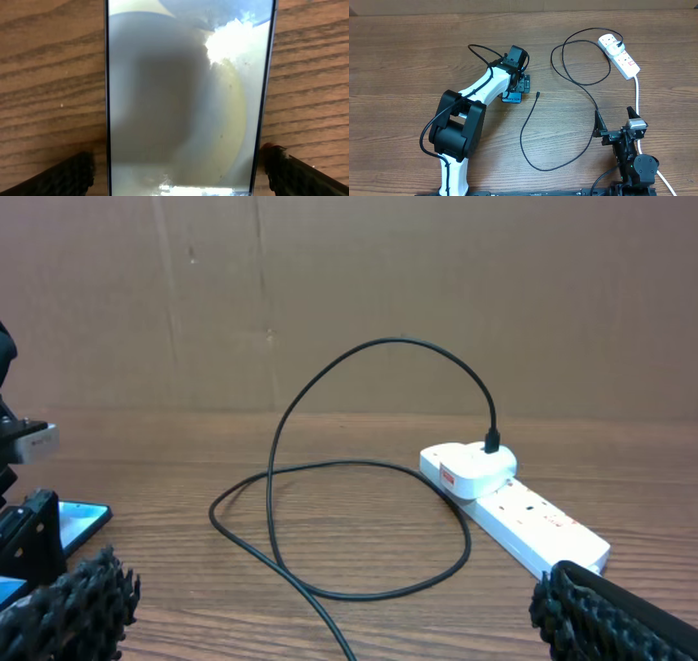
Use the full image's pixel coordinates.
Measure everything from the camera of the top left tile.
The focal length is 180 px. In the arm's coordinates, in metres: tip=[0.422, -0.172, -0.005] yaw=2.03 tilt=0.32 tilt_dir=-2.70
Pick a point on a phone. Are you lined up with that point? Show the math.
Phone: at (180, 93)
Where the gripper would land: (173, 160)
Gap right in the image ≈ 0.003 m
Gap up in the image ≈ 0.038 m
Image right, in the arm's axes = (cos(yaw), sin(yaw)) = (cos(2.03), sin(2.03)) = (-0.443, 0.896)
Image up, in the arm's axes = (-sin(yaw), cos(yaw)) = (-0.896, -0.443)
Move = gap right · image right + gap up · image up = 0.003 · (-0.443, 0.896) + 0.038 · (-0.896, -0.443) = (-0.035, -0.014) m
New position = tip + move = (0.422, -0.172) + (-0.035, -0.014) = (0.387, -0.186) m
Distance to move = √((-0.035)² + (-0.014)²) = 0.038 m
Lined up (within 0.02 m)? 0.038 ≥ 0.02, so no
